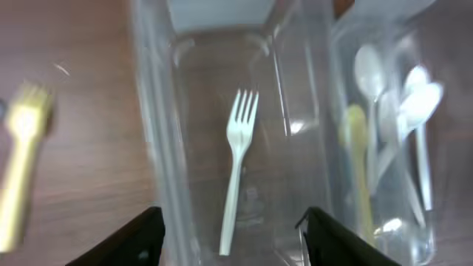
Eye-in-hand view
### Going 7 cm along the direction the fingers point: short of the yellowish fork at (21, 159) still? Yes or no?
yes

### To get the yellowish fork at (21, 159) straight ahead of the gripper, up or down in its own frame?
down

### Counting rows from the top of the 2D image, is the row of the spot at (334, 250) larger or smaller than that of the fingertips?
larger

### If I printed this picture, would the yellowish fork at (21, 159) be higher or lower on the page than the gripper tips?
higher

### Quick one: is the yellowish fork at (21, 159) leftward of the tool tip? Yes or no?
yes

